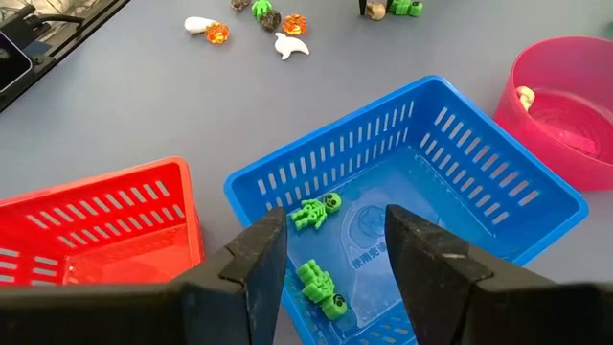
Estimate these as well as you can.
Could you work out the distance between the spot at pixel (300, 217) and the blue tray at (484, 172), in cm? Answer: 11.9 cm
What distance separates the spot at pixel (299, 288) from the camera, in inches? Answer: 6.9 in
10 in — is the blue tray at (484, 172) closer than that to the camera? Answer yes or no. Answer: Yes
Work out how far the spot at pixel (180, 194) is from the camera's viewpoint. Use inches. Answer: 7.4 in
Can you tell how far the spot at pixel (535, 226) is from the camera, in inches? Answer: 6.6 in
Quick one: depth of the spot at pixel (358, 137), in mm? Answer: 199 mm
